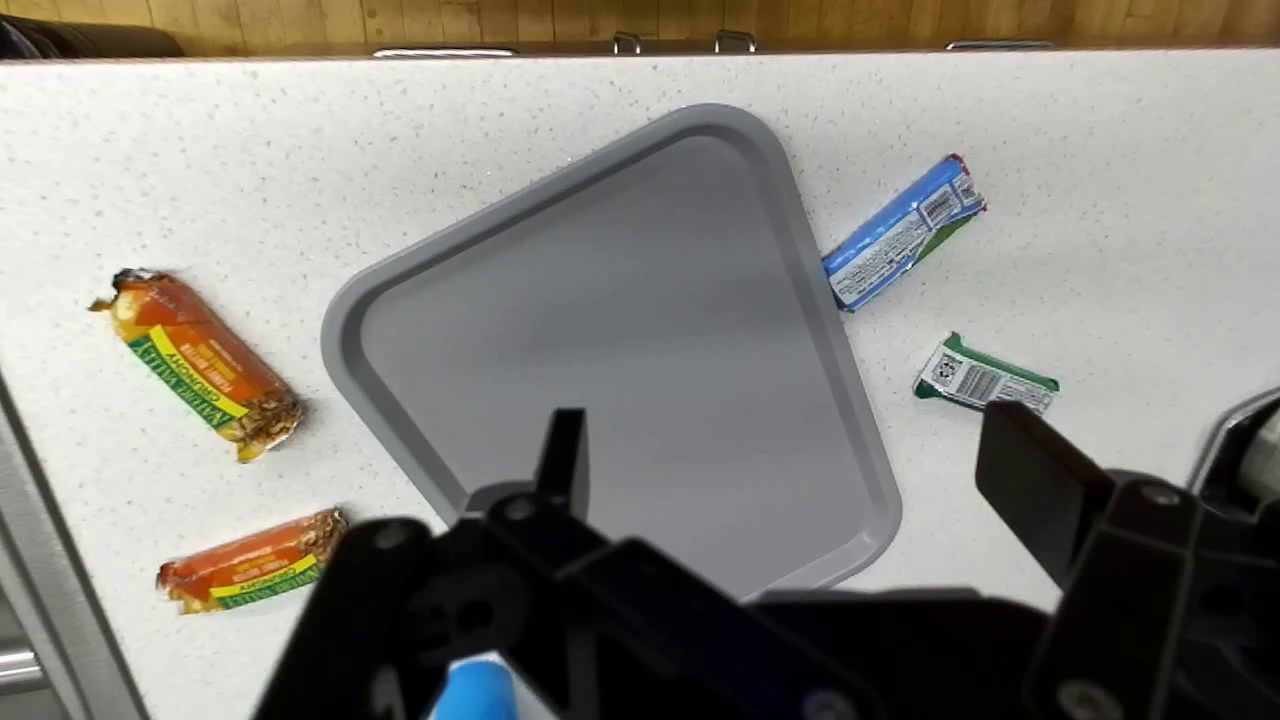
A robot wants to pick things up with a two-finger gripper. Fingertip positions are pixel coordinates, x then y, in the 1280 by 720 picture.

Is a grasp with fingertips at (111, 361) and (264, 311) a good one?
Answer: Yes

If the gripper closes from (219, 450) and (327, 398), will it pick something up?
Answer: No

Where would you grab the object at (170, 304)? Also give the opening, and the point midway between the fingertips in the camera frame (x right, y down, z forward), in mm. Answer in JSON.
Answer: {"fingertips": [[158, 387], [259, 326]], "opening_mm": 69, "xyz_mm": [-254, 3, 424]}

